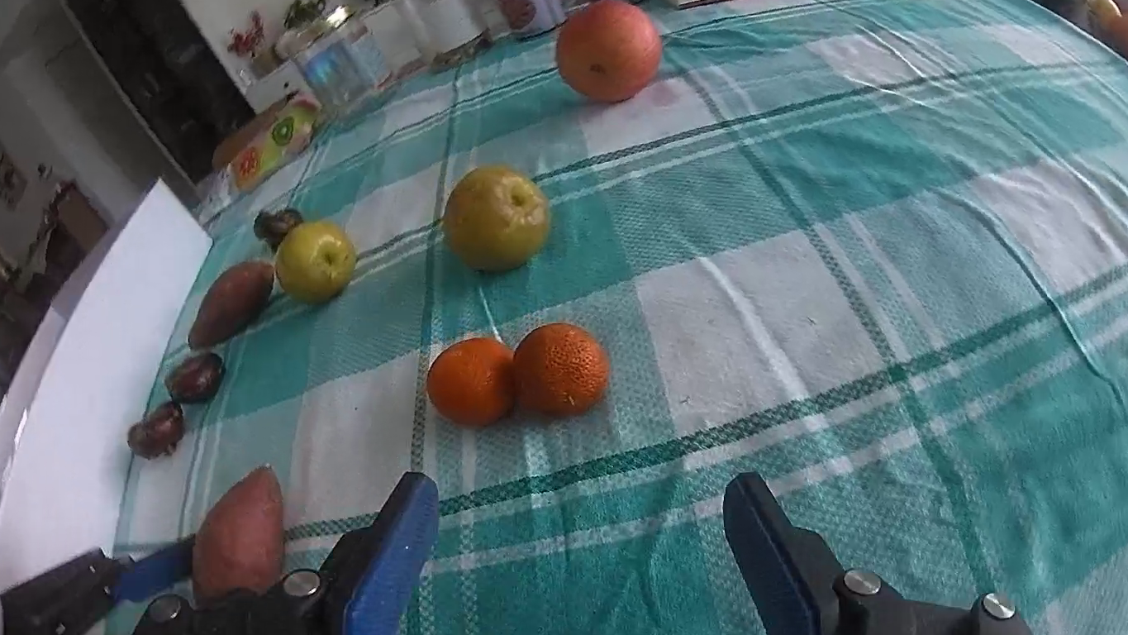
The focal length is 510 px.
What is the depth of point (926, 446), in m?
0.128
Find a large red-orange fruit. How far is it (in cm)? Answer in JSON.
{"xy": [610, 45], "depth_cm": 26.1}
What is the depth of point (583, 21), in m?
0.263
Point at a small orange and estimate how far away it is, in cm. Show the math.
Position in the image: (472, 378)
Edge pixels: (471, 338), (471, 425)
Size in pixels = 425 - 338 = 87 px
Physical size ≈ 3.1 cm
Depth = focal length * physical size / size in pixels = 510 * 3.1 / 87 = 18.2 cm
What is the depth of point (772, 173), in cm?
21.9
